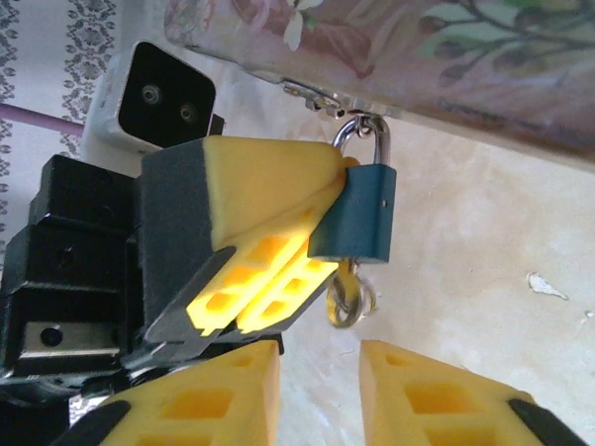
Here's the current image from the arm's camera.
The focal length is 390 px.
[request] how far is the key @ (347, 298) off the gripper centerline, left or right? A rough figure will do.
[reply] Right: 7 millimetres
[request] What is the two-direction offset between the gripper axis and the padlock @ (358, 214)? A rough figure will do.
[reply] Right: 10 millimetres, up: 29 millimetres
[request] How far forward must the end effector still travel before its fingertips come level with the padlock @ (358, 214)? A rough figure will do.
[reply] 20 millimetres
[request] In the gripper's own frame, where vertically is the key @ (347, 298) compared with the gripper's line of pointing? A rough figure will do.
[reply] Up: 9 millimetres
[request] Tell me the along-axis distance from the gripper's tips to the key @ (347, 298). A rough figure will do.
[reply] 12 millimetres
